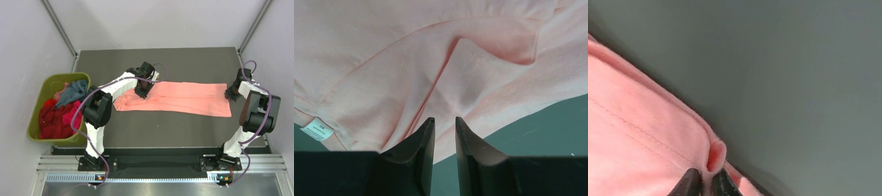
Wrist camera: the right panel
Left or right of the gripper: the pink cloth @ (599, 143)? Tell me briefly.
To line up with the pink cloth @ (599, 143), the gripper must shift left.
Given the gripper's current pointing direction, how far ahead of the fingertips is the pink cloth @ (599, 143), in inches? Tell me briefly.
The along-axis distance from the fingertips to the pink cloth @ (599, 143) works out to 0.6 inches.
